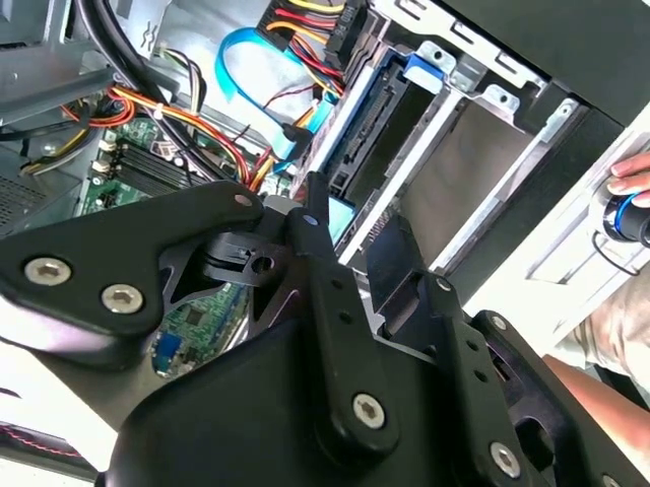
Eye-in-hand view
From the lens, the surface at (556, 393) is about 0.096 m away.
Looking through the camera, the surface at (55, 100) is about 0.231 m away.
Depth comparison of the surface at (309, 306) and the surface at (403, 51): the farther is the surface at (403, 51).
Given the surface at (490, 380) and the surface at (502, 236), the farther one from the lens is the surface at (502, 236).
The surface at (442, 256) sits 0.206 m from the camera.
